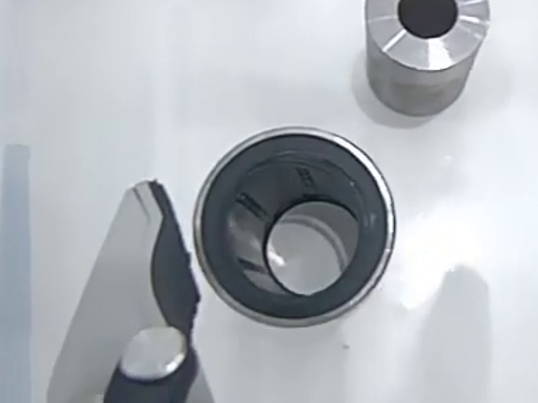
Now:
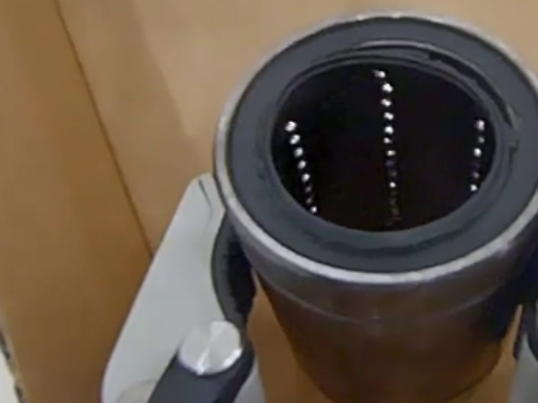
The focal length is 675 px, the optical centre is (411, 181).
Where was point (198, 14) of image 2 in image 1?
out of view
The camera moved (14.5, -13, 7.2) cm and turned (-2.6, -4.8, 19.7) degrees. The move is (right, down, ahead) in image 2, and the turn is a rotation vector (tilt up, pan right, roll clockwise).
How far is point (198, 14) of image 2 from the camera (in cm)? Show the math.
Match in image 1: out of view, so can't triangulate
Depth by eye ≈ 17.8 cm
